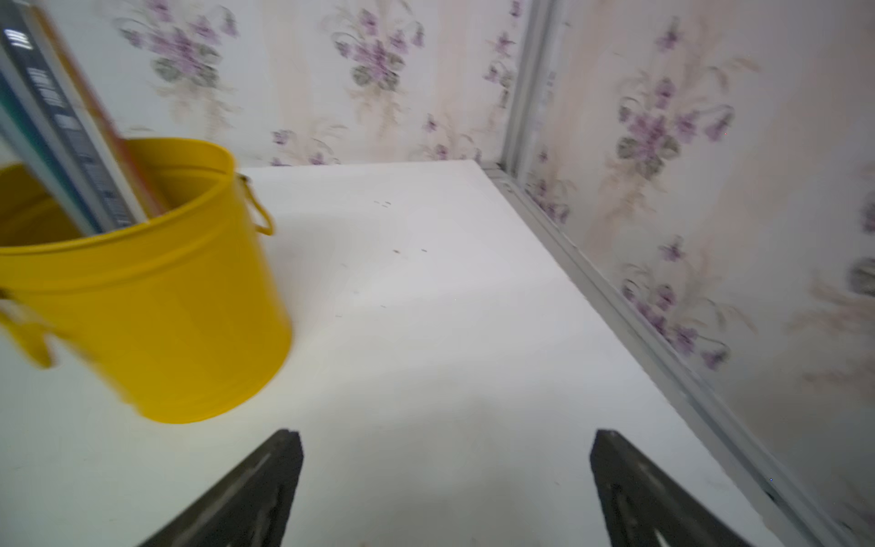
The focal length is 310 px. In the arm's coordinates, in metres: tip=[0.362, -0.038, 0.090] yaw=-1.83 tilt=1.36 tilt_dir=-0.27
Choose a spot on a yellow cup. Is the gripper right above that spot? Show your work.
Yellow cup: pixel (142, 308)
Spot straight below the gripper: (429, 532)
Offset right in the image ≈ -0.138 m
Offset up in the image ≈ 0.056 m
Image right, in the arm's axes = (cos(yaw), sin(yaw)) = (cos(-1.83), sin(-1.83)) = (-0.256, -0.967)
Image up, in the arm's axes = (-sin(yaw), cos(yaw)) = (0.967, -0.256)
Move = offset right · image right + offset up · image up = -0.138 · (-0.256, -0.967) + 0.056 · (0.967, -0.256) = (0.089, 0.119) m
Goal = tip + move = (0.362, -0.038) + (0.089, 0.119) = (0.451, 0.081) m
Length of the move = √(0.089² + 0.119²) = 0.149 m
Lined up (within 0.02 m)? 0.149 ≥ 0.02, so no
